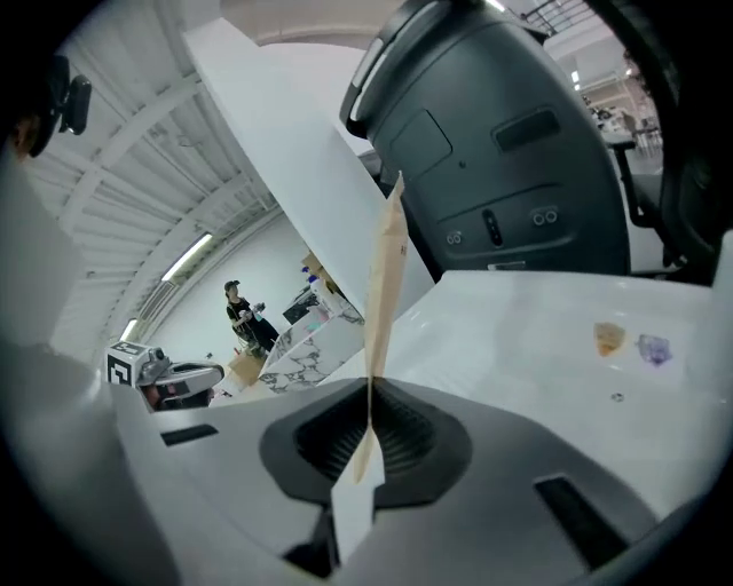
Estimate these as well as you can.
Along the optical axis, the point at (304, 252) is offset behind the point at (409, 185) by 316 cm.
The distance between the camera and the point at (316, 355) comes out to 61 cm.
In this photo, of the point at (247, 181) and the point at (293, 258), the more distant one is the point at (293, 258).
